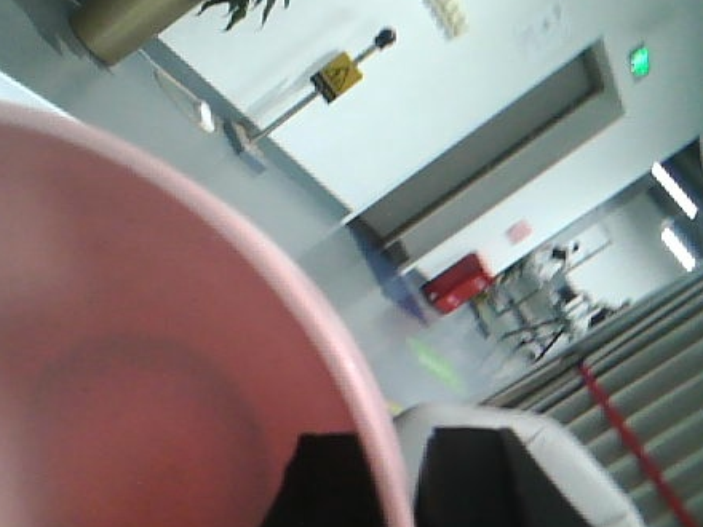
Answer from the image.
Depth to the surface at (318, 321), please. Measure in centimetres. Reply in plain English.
About 9.6 cm from the camera.
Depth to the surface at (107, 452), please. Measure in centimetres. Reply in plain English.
About 15.2 cm from the camera.
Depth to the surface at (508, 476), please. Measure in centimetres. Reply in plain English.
About 9.6 cm from the camera.
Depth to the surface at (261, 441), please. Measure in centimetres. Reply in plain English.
About 14.3 cm from the camera.
